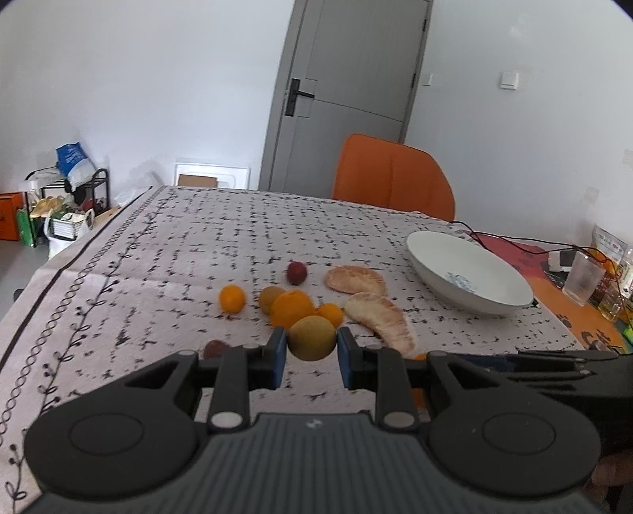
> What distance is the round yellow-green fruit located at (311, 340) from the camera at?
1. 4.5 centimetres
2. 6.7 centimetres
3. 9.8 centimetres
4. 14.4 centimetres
4
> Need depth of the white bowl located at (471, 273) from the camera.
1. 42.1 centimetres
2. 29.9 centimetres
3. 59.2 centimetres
1
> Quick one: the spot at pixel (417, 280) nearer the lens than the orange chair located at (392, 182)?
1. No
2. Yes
2
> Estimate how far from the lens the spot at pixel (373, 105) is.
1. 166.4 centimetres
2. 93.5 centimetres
1
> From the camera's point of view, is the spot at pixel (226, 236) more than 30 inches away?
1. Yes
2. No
2
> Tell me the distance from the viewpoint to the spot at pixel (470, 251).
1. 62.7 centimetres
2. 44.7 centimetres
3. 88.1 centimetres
2
